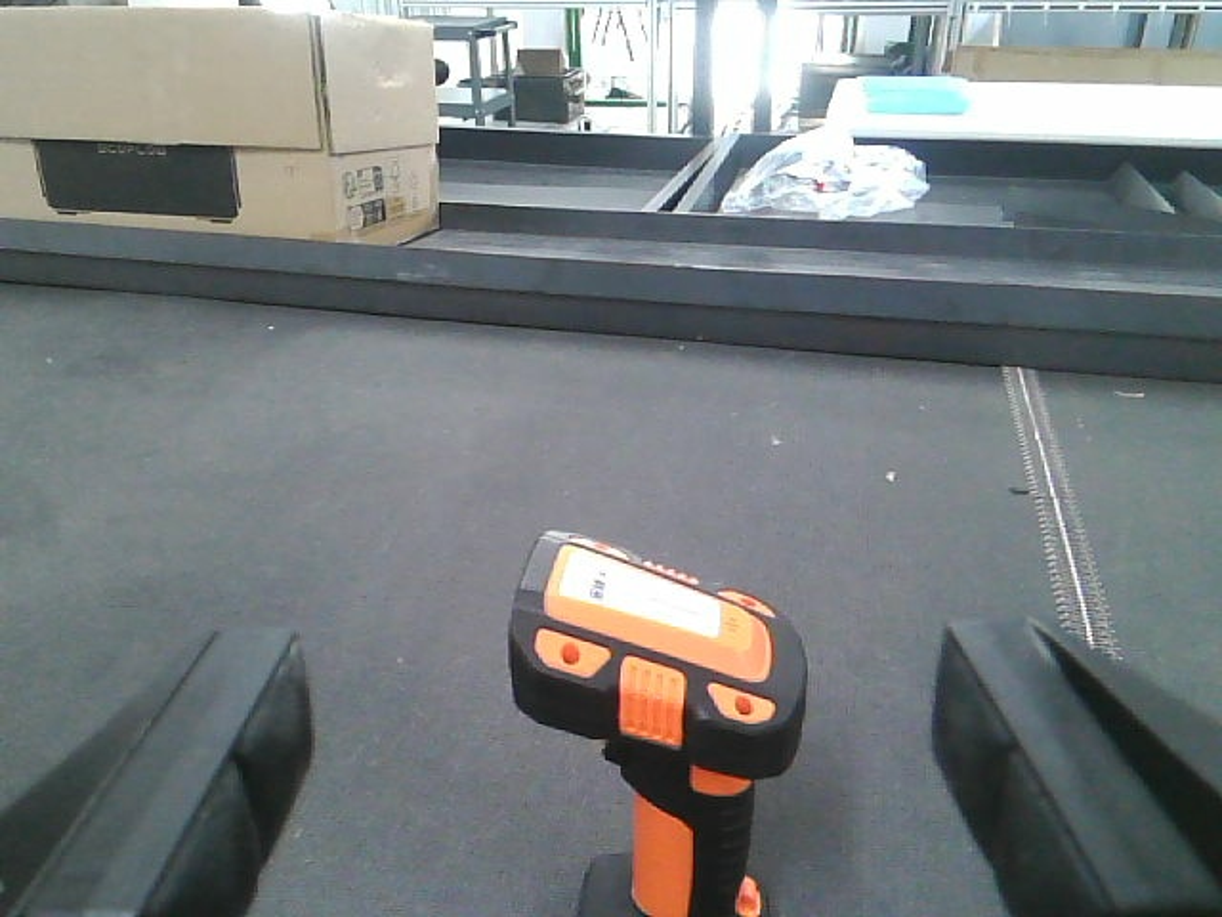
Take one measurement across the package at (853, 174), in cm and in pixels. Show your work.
Physical size ≈ 29.7 cm
Opposite edges: (751, 168), (925, 179)
Size in pixels = √((925 − 751)² + (179 − 168)²) = 174 px
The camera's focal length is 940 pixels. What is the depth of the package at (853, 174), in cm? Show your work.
Distance from the camera = focal length × physical size / size in pixels = 940 × 29.7 / 174 = 160.4 cm
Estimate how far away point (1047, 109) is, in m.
2.08
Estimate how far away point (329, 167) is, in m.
1.00
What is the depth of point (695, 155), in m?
1.90
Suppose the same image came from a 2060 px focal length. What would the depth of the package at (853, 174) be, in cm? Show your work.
Distance from the camera = focal length × physical size / size in pixels = 2060 × 29.7 / 174 = 351.6 cm
